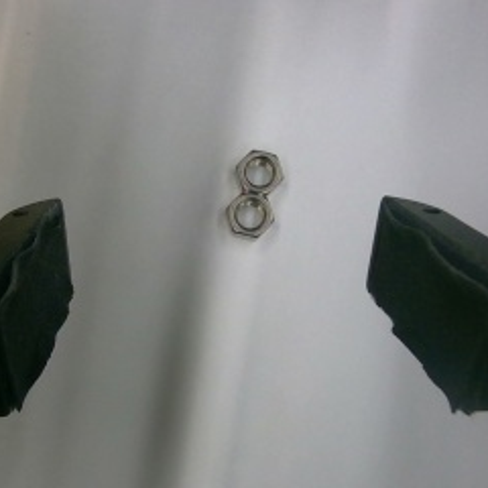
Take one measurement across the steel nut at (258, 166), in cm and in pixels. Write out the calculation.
Physical size ~ 2.2 cm
Edge pixels: (253, 151), (267, 193)
Size in pixels = sqrt((267 - 253)**2 + (193 - 151)**2) = 44 px
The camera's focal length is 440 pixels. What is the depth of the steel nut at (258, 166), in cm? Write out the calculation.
Depth = focal length * physical size / size in pixels = 440 * 2.2 / 44 = 22.0 cm
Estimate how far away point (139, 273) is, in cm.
22.4
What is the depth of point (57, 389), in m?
0.221
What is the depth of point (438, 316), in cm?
8.4
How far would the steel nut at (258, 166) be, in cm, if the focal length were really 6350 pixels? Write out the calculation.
Depth = focal length * physical size / size in pixels = 6350 * 2.2 / 44 = 317.5 cm
